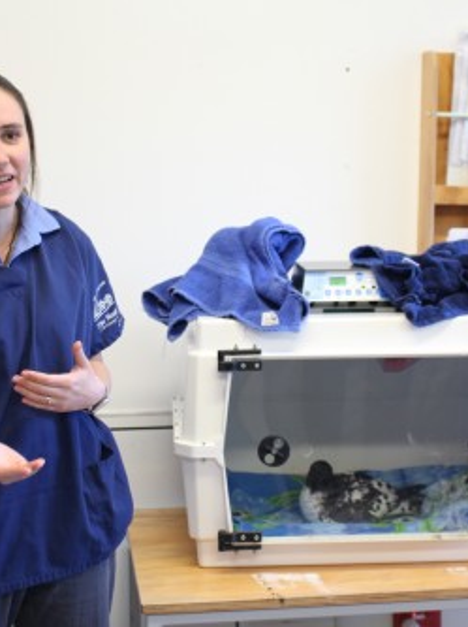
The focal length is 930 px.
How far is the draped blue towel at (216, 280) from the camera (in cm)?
170.0
